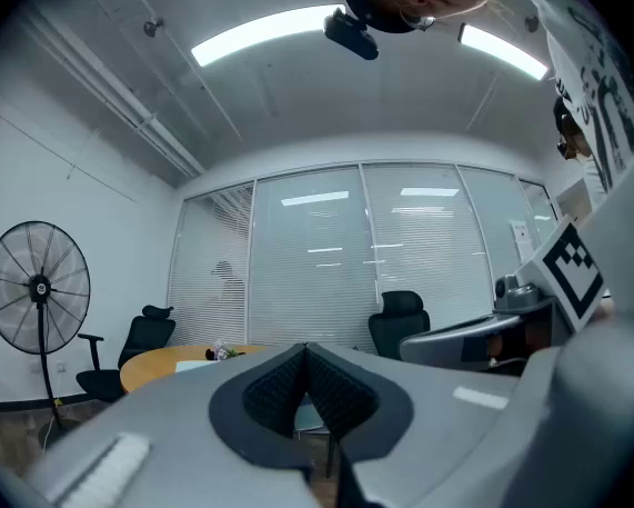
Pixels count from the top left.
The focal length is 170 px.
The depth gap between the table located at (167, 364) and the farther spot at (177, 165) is 1.01m.
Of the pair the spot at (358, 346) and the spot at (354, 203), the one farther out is the spot at (354, 203).
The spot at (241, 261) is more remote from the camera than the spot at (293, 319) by 0.20m.
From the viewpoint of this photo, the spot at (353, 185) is 1.53m away.
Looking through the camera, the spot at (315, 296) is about 1.30m away.
